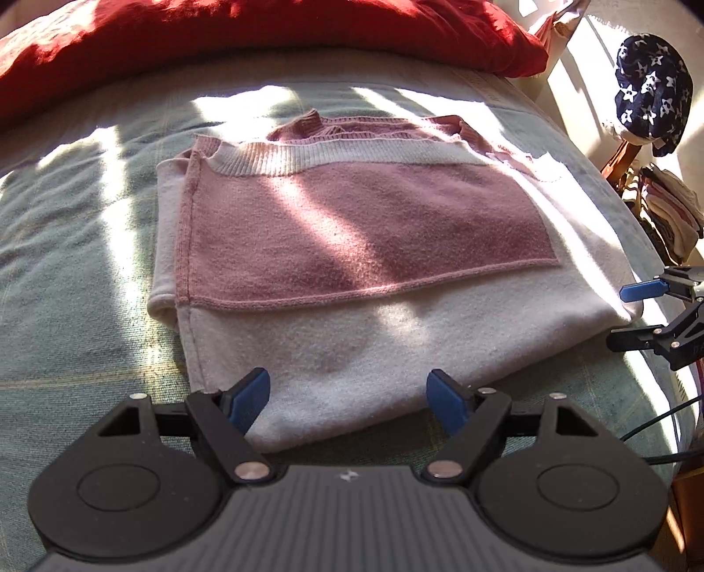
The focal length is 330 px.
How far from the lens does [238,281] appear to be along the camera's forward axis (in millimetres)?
188

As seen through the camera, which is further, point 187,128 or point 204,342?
point 187,128

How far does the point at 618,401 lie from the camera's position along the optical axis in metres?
0.213

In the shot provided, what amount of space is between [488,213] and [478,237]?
0.031m

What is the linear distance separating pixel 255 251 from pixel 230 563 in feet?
0.624

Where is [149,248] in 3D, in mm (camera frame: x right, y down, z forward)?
(-145, -35, 207)

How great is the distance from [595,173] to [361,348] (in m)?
0.602

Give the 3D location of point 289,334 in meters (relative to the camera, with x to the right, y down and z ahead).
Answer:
(-0.034, 0.022, 0.187)

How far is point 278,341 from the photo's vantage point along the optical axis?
0.184 m

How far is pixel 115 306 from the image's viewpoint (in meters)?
0.178

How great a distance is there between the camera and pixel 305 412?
6.63 inches

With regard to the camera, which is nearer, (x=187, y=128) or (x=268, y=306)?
(x=268, y=306)

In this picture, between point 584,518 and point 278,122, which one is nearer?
point 584,518

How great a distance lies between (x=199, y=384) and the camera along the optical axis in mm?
155

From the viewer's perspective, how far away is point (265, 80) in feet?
1.189

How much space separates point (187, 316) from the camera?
0.537 ft

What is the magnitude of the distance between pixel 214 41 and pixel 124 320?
1.447 feet

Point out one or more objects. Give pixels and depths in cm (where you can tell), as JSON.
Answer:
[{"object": "folded pink-and-white sweater", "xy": [352, 273], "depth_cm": 20.9}, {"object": "pale green blanket", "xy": [79, 273], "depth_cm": 18.5}, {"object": "dark star-patterned cloth", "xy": [650, 92]}, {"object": "red pillow", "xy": [247, 31], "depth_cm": 35.9}]
